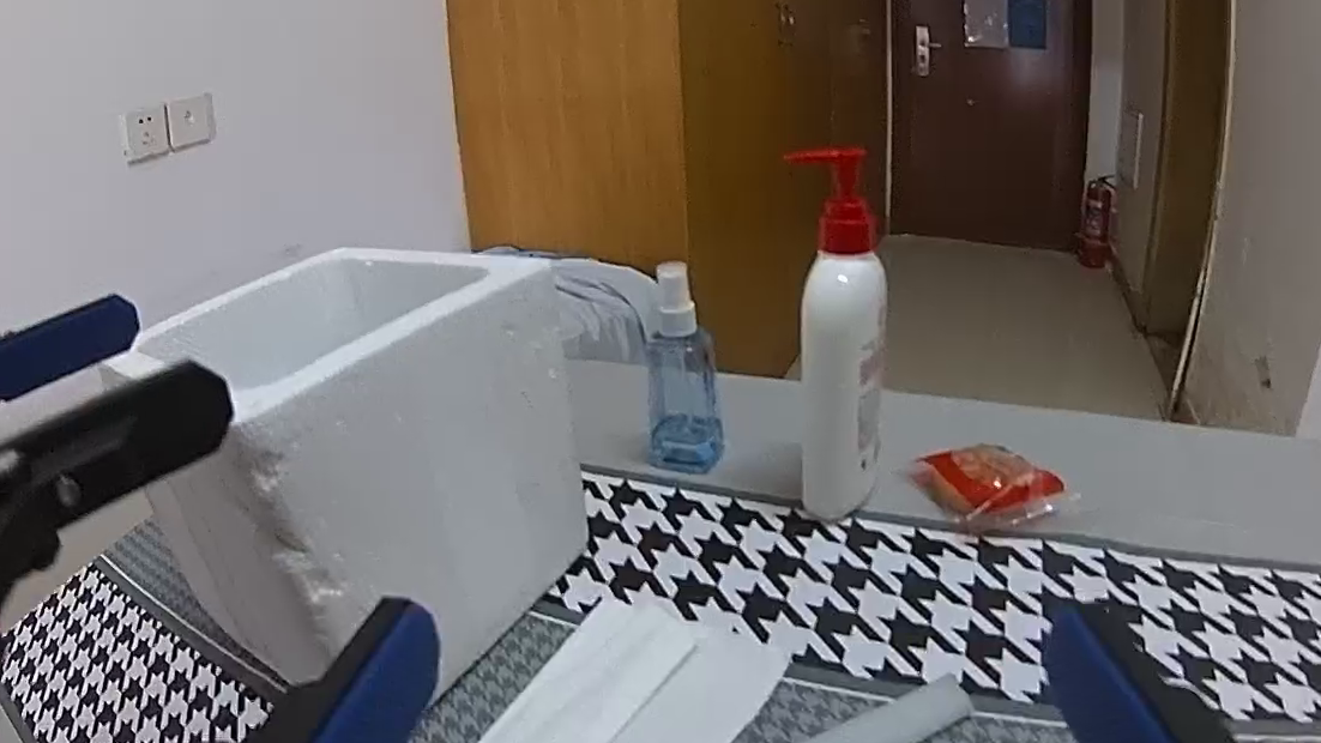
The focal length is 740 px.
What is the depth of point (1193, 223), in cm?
228.1
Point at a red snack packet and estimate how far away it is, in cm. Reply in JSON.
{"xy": [989, 484], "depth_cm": 39.0}
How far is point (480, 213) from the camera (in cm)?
164.7
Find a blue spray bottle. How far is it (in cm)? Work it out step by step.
Position in the image: (682, 397)
Edges: (680, 262), (687, 471)
Apparent size = √((687 − 680)² + (471 − 262)²) = 209 px
True size ≈ 13.1 cm
Depth = focal length × true size ÷ apparent size = 740 × 13.1 ÷ 209 = 46.4 cm
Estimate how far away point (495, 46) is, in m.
1.437
